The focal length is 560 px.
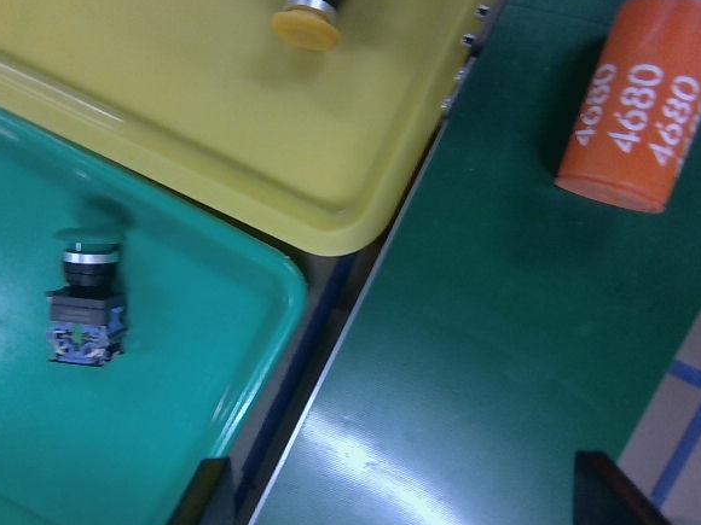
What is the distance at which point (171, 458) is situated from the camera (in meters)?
0.35

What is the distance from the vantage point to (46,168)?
13.53 inches

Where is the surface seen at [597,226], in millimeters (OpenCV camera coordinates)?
(117, -17, 264)

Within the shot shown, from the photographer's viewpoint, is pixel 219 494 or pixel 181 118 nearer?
pixel 219 494

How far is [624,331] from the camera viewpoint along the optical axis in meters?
0.27

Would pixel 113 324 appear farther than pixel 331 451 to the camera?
Yes

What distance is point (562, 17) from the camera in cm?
25.9

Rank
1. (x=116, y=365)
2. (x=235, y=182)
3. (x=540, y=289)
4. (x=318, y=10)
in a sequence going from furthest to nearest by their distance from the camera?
(x=116, y=365) → (x=235, y=182) → (x=318, y=10) → (x=540, y=289)

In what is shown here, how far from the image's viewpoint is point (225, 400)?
0.35m

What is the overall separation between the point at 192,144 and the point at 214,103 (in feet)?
0.09

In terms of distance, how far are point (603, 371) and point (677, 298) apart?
48mm

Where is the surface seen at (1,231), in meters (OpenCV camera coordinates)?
(-0.215, -0.019, 0.348)

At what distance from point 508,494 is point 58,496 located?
28.2 cm

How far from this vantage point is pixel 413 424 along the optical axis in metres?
0.28

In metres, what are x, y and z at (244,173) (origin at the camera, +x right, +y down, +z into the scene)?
(-0.063, -0.053, 0.336)

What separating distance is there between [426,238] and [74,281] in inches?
7.89

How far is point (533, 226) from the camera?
0.874 ft

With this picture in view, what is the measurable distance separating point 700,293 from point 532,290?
0.08m

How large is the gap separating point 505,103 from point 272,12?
155mm

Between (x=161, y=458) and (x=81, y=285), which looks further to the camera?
(x=161, y=458)

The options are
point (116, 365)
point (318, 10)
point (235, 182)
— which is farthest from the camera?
point (116, 365)

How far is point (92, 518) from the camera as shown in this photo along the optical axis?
1.186 ft

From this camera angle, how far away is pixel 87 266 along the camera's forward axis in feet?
1.04
